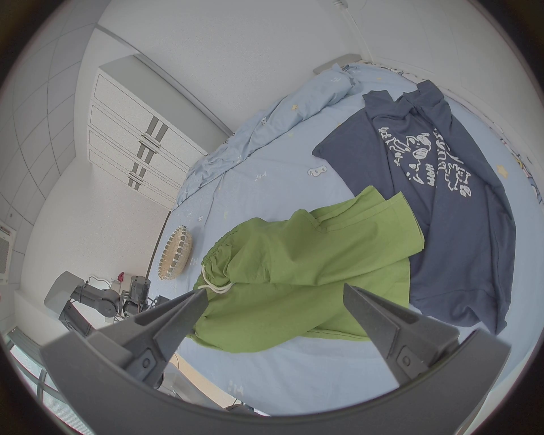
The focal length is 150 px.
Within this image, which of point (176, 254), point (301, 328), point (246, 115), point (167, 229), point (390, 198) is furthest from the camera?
point (246, 115)

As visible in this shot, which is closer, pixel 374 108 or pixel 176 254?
pixel 374 108

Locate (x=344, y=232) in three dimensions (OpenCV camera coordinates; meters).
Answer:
(0.130, 0.026, 0.244)

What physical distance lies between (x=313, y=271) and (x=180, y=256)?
1.693ft

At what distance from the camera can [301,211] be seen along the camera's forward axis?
276 millimetres

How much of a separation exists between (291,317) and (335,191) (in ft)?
0.87

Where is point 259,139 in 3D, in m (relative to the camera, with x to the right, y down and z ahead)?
(-0.056, -0.373, 0.649)

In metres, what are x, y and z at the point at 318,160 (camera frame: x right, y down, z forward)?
(0.133, -0.163, 0.389)

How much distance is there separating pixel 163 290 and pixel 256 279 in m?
0.72

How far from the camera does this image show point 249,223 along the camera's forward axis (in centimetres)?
36.5

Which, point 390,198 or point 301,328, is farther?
point 390,198

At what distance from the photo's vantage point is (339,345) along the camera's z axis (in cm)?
16.8

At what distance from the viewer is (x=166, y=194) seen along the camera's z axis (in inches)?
74.51

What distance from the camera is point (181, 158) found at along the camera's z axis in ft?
4.49

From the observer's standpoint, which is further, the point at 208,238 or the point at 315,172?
the point at 208,238

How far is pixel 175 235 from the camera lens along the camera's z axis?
689mm

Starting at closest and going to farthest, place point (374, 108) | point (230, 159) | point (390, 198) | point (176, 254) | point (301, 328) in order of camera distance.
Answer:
point (301, 328), point (390, 198), point (374, 108), point (176, 254), point (230, 159)

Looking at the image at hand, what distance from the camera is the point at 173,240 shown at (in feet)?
2.27

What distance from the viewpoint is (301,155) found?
17.55 inches

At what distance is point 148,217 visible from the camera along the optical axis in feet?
7.82

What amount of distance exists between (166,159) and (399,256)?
75.69 inches

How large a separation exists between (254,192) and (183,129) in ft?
4.05

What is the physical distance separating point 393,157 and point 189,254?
2.512 feet
